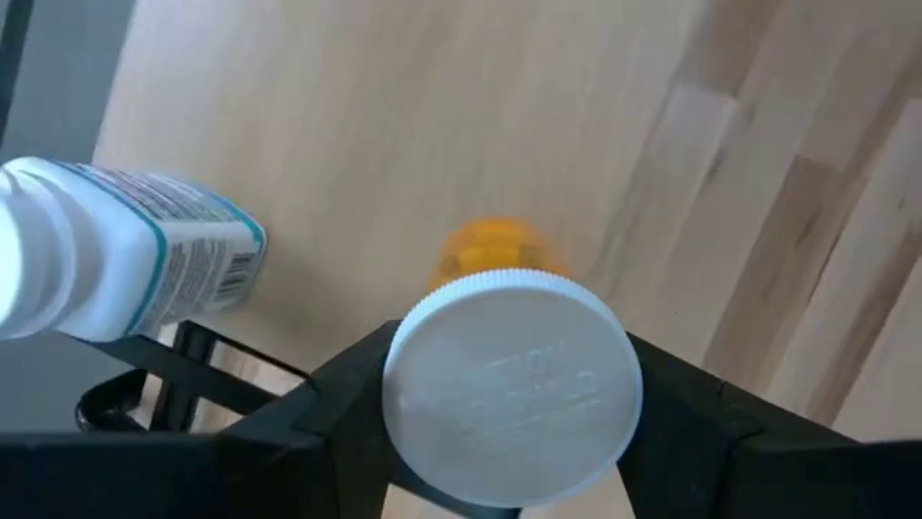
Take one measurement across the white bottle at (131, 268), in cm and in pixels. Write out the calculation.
Actual span ≈ 4.8 cm
Edges: (129, 333), (134, 174)
Span in the image = sqrt((134 - 129)^2 + (333 - 174)^2) = 159 px
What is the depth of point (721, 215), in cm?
29.1
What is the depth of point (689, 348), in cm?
30.1
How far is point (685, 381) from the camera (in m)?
0.074
